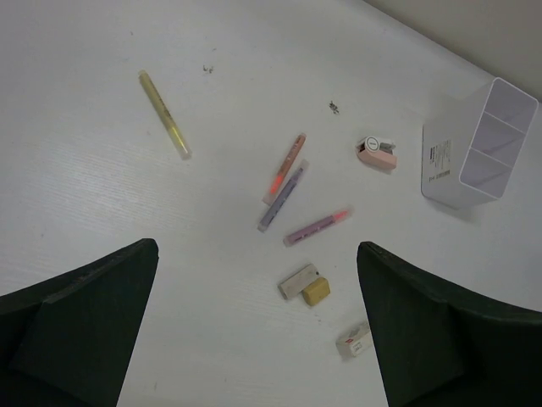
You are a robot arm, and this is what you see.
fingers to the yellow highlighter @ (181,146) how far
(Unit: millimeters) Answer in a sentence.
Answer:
It measures 284 millimetres.
